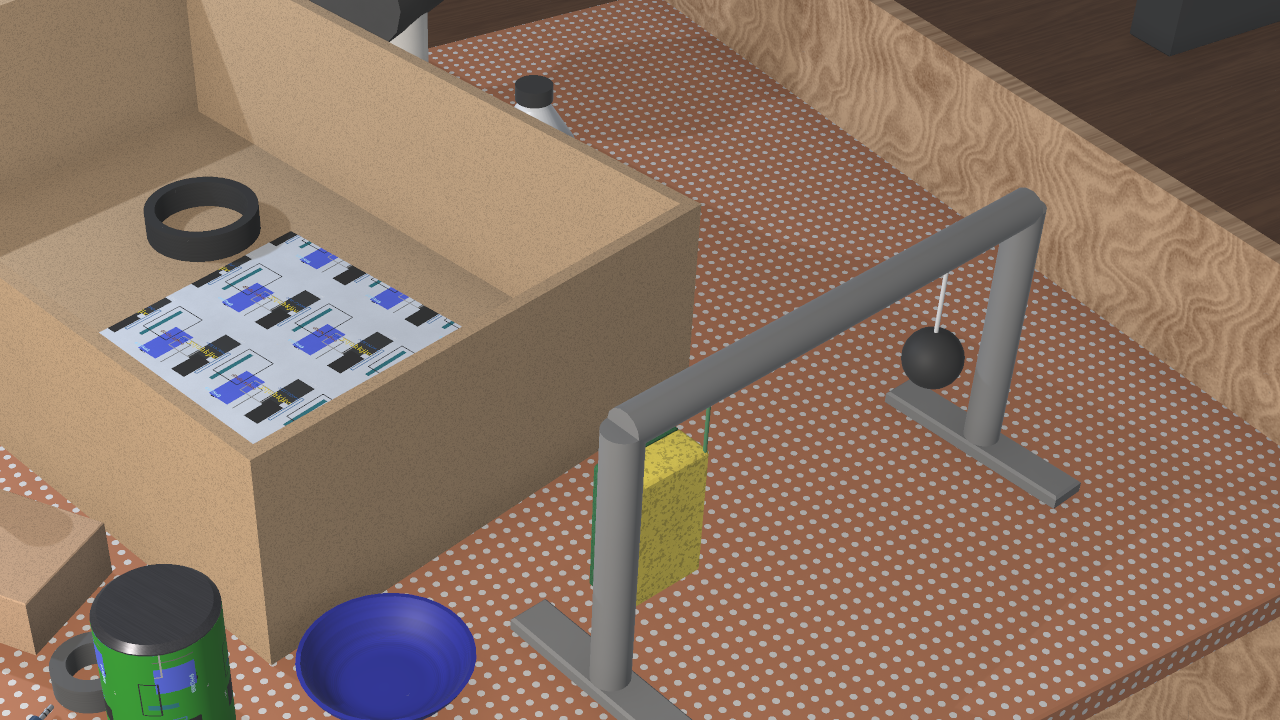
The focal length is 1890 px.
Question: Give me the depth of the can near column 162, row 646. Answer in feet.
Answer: 3.5 feet.

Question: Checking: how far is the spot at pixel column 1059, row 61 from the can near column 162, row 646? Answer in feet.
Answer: 8.0 feet.

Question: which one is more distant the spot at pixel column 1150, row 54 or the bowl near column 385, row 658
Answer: The spot at pixel column 1150, row 54.

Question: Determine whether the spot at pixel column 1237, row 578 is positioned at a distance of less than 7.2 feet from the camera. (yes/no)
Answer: Yes.

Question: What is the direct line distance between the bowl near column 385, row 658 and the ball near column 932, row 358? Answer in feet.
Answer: 1.3 feet.

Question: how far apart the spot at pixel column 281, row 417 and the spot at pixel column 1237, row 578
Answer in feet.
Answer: 2.3 feet.

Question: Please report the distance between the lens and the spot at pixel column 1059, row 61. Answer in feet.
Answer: 10.5 feet.

